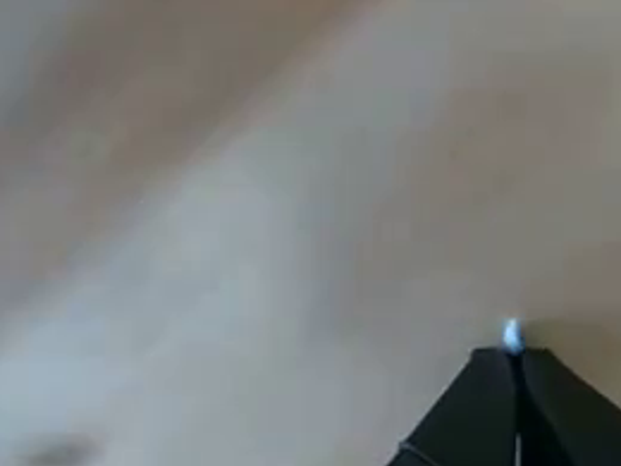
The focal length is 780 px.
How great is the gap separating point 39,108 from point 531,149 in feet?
0.182

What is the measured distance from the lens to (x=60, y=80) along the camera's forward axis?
91 mm

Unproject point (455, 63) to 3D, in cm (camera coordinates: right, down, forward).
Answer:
(1.6, -1.9, 8.6)

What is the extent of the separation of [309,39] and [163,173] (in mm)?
23

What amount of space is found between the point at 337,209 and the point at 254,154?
1.2cm

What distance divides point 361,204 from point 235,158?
0.016 meters

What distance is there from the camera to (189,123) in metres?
0.092

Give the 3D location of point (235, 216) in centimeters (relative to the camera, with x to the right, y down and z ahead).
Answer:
(-0.9, -0.2, 9.6)

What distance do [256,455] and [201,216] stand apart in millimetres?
36

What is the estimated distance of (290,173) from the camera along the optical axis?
0.305ft

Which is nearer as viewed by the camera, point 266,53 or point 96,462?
point 266,53

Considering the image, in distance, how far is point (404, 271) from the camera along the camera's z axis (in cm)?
9.7

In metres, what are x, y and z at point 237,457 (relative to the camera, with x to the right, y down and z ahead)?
(-0.010, 0.031, 0.109)

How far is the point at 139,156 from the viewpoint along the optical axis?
0.307ft

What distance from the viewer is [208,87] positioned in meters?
0.090

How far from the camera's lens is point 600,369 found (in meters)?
0.099

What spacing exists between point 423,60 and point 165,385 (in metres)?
0.054

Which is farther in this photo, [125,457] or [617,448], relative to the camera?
[125,457]

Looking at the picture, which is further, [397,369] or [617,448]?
[397,369]

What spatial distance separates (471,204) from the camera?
9.3 cm

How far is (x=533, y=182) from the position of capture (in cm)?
9.1
